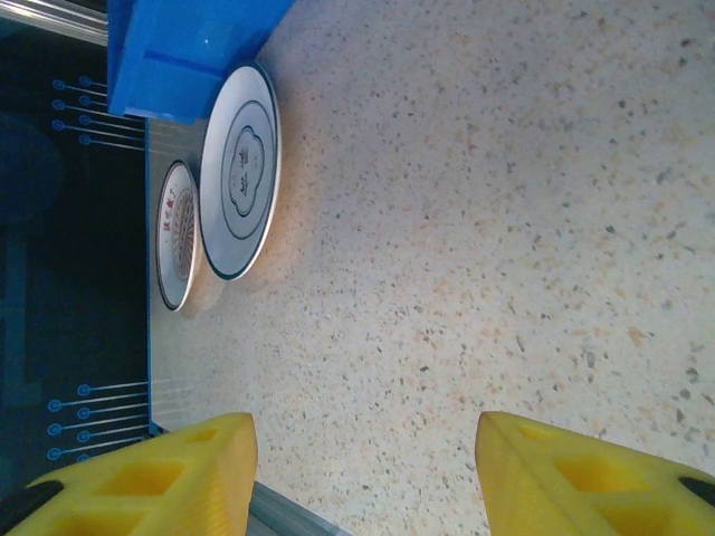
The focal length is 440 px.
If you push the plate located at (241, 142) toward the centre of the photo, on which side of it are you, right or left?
left
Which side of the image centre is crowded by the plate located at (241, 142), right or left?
left
